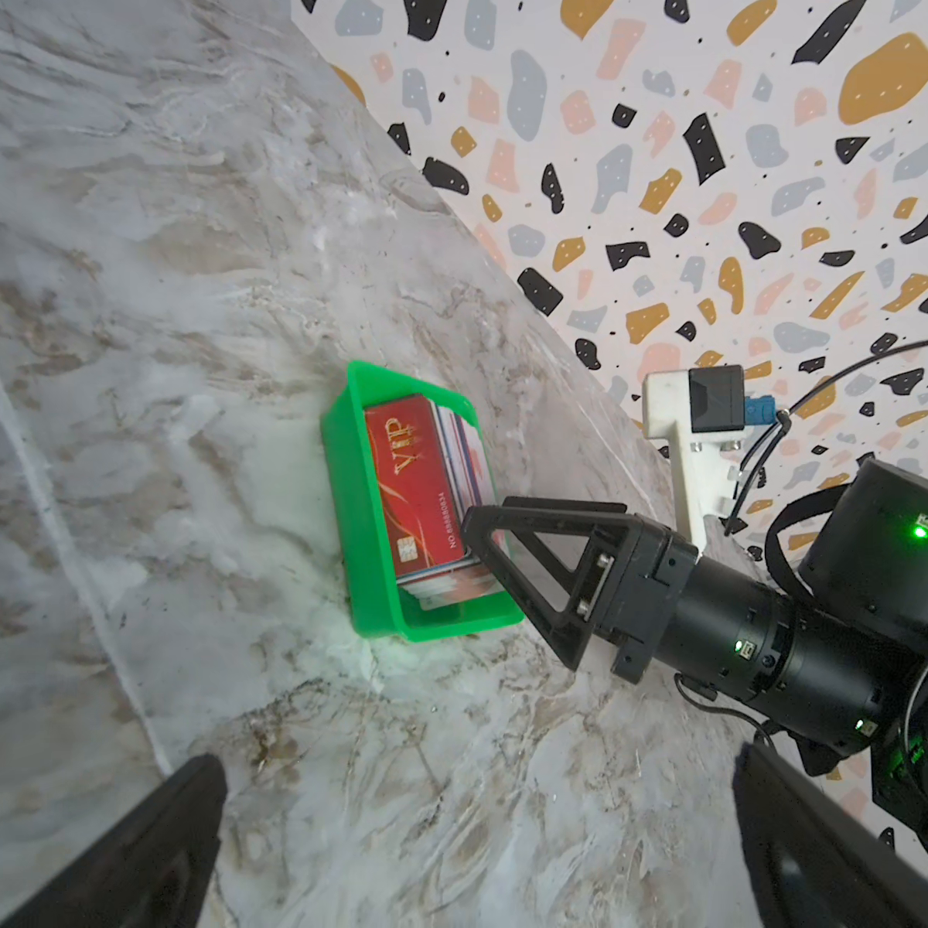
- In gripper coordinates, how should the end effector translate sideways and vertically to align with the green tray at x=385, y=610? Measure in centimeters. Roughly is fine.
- Left by 4 centimeters, then down by 7 centimeters.
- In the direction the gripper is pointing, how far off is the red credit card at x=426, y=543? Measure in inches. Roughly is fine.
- Around 6 inches.
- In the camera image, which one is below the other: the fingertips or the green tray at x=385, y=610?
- The fingertips.
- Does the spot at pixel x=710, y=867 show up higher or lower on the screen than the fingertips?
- Lower.
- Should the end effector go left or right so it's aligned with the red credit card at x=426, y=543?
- Left.
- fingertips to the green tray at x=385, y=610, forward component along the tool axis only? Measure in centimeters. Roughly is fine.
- Around 12 centimeters.
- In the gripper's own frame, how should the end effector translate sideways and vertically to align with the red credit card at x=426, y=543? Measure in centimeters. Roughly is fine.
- Left by 2 centimeters, then down by 5 centimeters.
